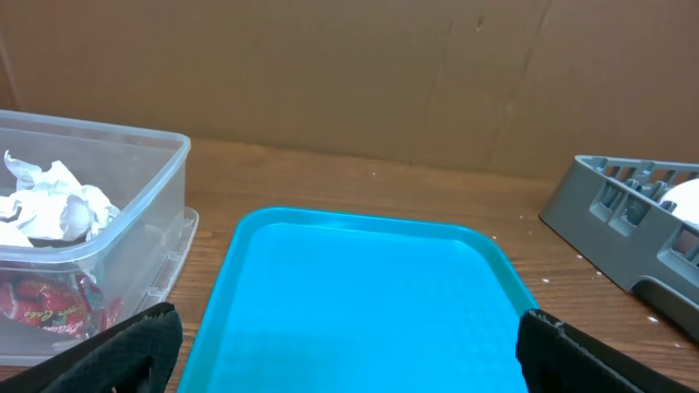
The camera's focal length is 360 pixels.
- please estimate depth for point [249, 335]
Roughly is fine. Reply in plain English.
- Close to 277 mm.
- What's the z-distance of point [490, 240] from the camera? Roughly is fine. Reply in plain English.
- It's about 427 mm away.
- How far does point [194, 80] sit from point [449, 250]? Roughly is fine. Reply in plain English.
- Straight line: 448 mm.
- How far from the camera would you say point [449, 250] is? Roughly is fine. Reply in plain English.
- I'd say 420 mm.
- For this image, determine the depth of point [86, 248]. Roughly is fine. Reply in plain English.
- I'd say 189 mm.
